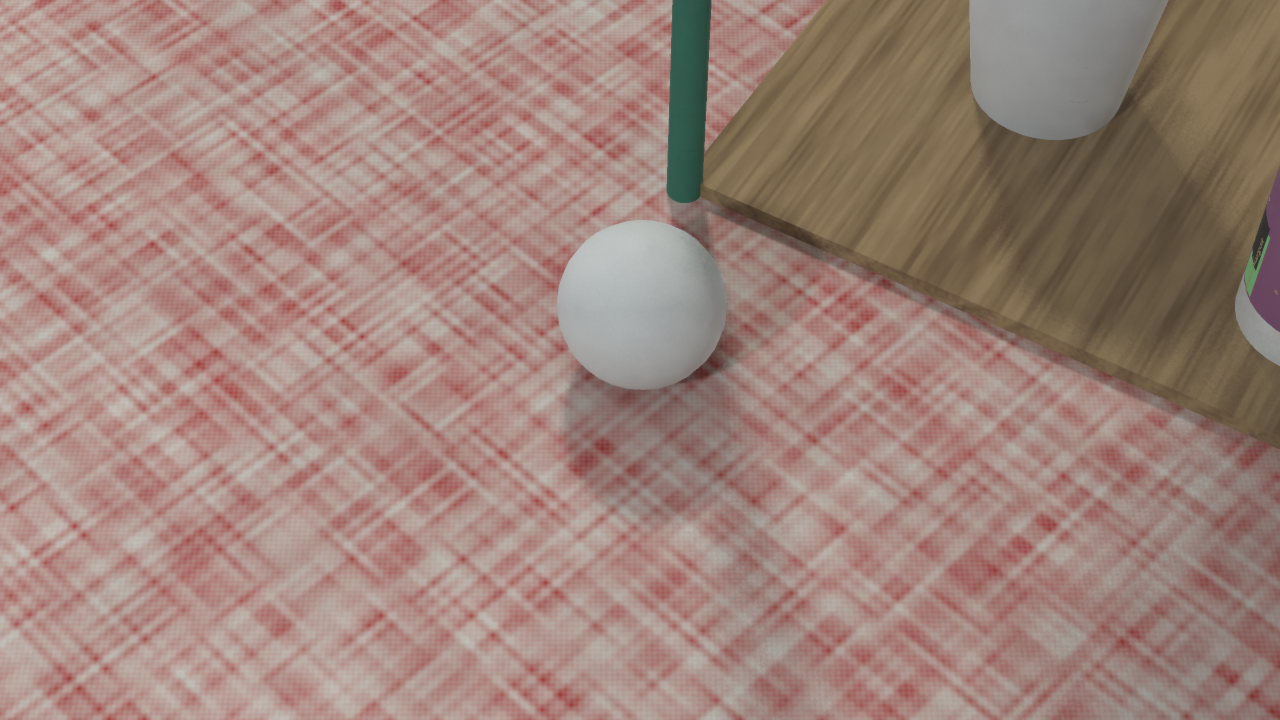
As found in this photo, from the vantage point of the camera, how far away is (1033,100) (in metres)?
0.81

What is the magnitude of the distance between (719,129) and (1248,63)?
0.674 feet

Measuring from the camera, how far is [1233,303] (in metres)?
0.78

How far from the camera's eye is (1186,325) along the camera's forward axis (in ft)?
2.54

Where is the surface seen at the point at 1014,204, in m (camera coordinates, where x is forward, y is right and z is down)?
(0.811, 0.135, -0.056)

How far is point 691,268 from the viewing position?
72.9cm

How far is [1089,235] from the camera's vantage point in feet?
2.63

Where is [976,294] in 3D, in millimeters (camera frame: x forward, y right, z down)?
(783, 118, -23)

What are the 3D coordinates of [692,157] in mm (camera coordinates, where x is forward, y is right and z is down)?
(800, 19, -72)

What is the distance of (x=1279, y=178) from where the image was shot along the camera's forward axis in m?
0.73

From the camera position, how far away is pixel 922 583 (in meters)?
0.71

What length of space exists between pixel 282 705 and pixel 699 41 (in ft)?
0.85

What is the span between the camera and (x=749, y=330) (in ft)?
2.56

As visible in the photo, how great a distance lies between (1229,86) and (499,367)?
0.993ft

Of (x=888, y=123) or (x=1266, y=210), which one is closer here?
(x=1266, y=210)

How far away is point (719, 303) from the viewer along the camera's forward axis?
737 millimetres

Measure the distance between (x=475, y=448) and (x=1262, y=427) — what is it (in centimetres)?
26.2

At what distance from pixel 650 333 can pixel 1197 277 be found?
8.07 inches

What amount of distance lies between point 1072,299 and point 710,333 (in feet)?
0.45

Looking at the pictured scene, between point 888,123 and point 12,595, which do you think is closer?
point 12,595
